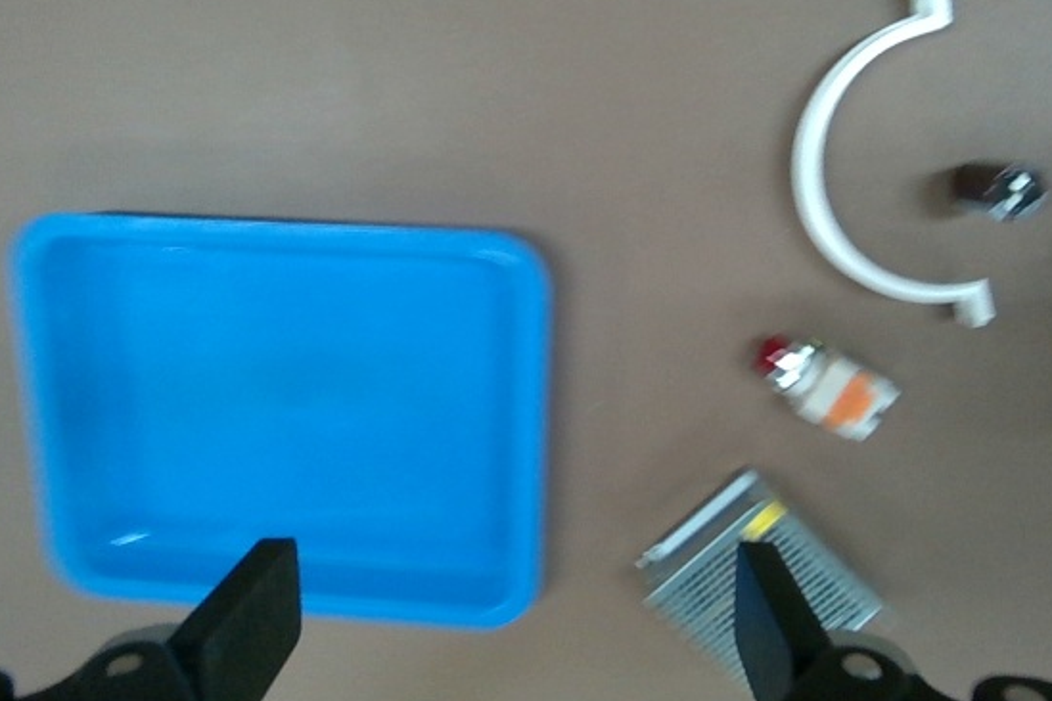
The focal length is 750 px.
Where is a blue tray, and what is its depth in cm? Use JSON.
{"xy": [320, 384], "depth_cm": 48.9}
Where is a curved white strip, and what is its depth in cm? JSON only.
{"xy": [930, 16], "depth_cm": 40.2}
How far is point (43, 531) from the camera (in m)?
0.530
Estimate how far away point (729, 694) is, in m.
0.524
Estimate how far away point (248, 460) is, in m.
0.505
